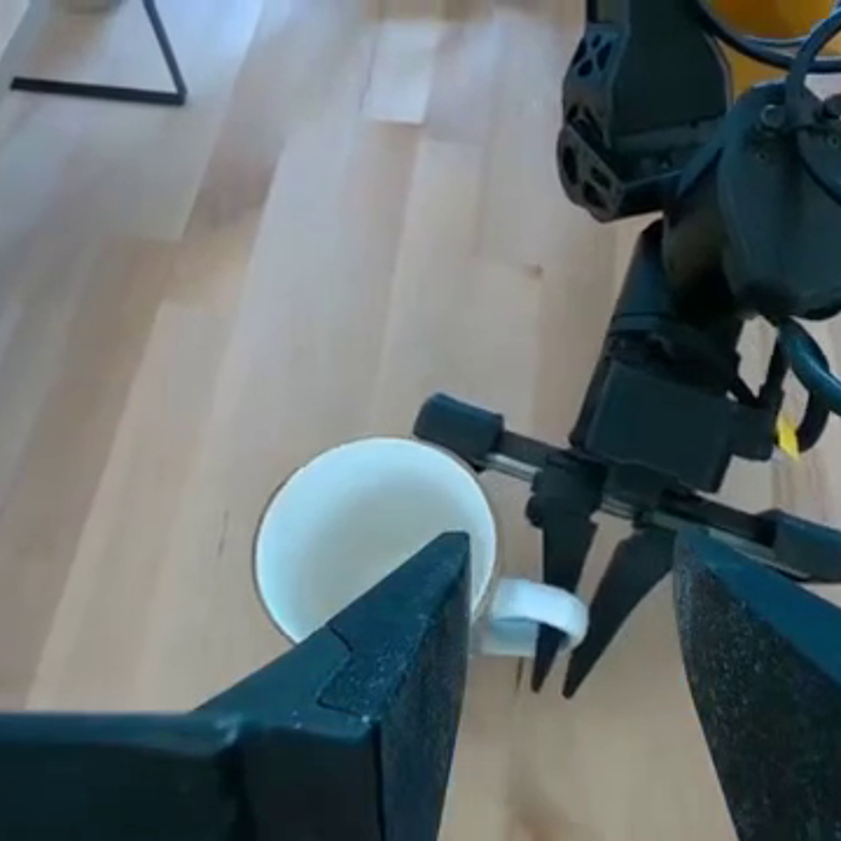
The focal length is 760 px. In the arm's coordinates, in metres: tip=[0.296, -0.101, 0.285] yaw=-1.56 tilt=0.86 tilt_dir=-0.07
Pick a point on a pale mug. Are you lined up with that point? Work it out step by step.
Pale mug: pixel (386, 491)
Spot straight below the gripper: (468, 763)
Gap right in the picture ≈ -0.040 m
Gap up in the picture ≈ 0.085 m
Picture right, in the arm's axes = (cos(yaw), sin(yaw)) = (cos(-1.56), sin(-1.56)) = (0.011, -1.000)
Picture up, in the arm's axes = (-sin(yaw), cos(yaw)) = (1.000, 0.011)
Move = gap right × picture right + gap up × picture up = -0.040 × (0.011, -1.000) + 0.085 × (1.000, 0.011) = (0.085, 0.041) m
Goal = tip + move = (0.296, -0.101) + (0.085, 0.041) = (0.381, -0.060) m
Distance to move = √(0.085² + 0.041²) = 0.094 m
Lined up (within 0.02 m)? 0.094 ≥ 0.02, so no
